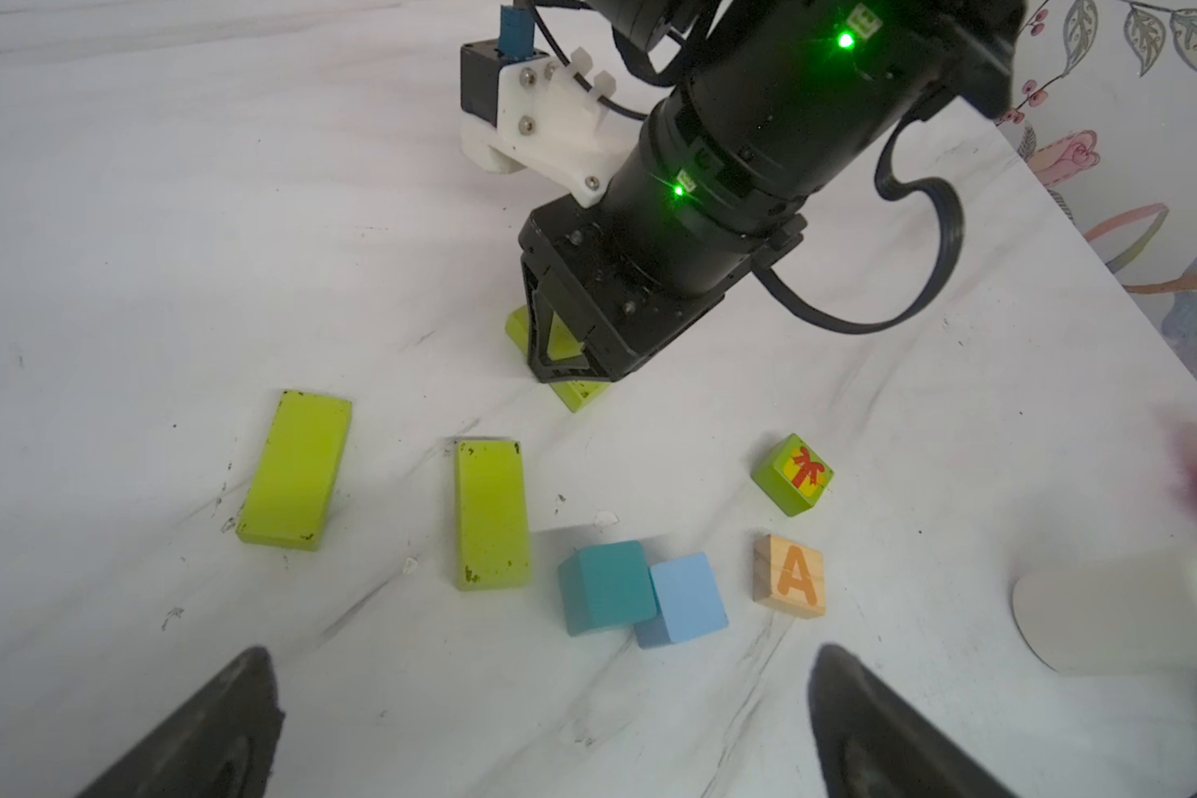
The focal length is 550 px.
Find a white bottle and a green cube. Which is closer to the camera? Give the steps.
White bottle: pixel (1192, 608), depth ≈ 24.1 cm
Green cube: pixel (280, 516), depth ≈ 21.7 cm
Comparison: 21.7 < 24.1
Closer to the camera: green cube
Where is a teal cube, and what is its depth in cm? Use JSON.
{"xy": [604, 577], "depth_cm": 22.6}
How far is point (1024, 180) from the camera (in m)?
0.570
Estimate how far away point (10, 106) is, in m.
0.288
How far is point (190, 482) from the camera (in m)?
0.228
